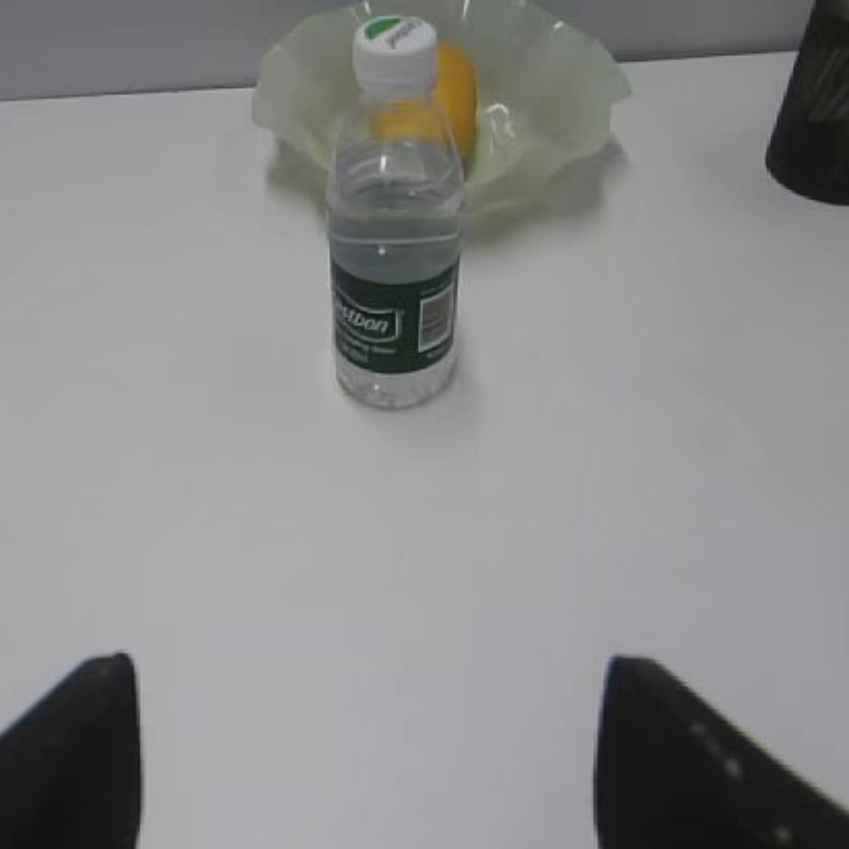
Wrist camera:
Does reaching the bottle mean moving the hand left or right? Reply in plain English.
My answer: right.
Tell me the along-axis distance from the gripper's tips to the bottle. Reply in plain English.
31.8 cm forward.
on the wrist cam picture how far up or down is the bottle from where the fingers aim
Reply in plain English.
Estimate: 3.4 cm up.
